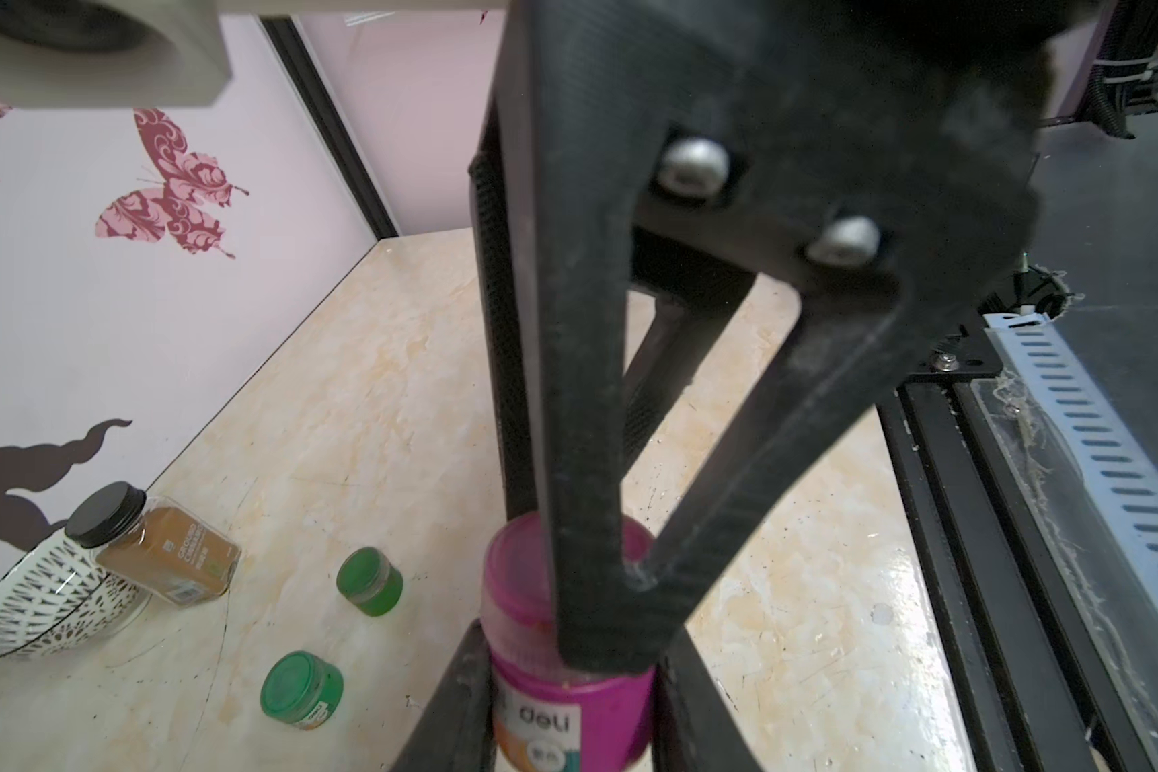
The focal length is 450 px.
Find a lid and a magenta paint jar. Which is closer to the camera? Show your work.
Lid: pixel (111, 508), depth ≈ 31.0 cm
Magenta paint jar: pixel (572, 721), depth ≈ 7.5 cm
Depths: 7.5 < 31.0
Closer to the camera: magenta paint jar
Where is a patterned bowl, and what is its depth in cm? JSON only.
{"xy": [57, 598], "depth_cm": 37.6}
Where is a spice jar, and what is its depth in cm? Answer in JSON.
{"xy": [146, 539], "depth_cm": 32.1}
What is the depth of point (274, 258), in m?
0.672
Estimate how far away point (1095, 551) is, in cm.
24.7
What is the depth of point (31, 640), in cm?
31.0
